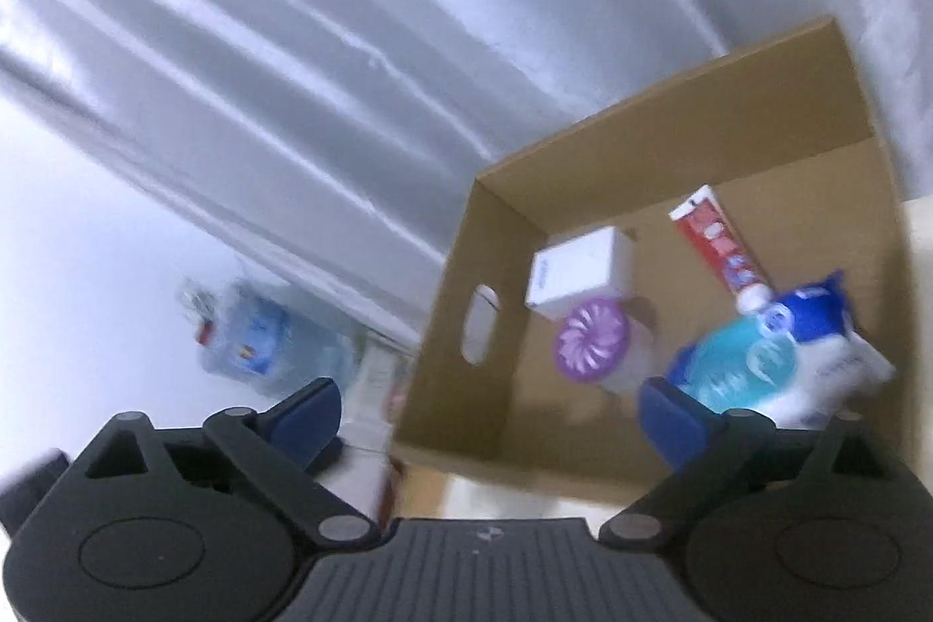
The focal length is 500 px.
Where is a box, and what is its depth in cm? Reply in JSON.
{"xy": [588, 265], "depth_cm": 41.4}
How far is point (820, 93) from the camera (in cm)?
28.1
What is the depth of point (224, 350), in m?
1.046
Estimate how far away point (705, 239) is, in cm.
36.1
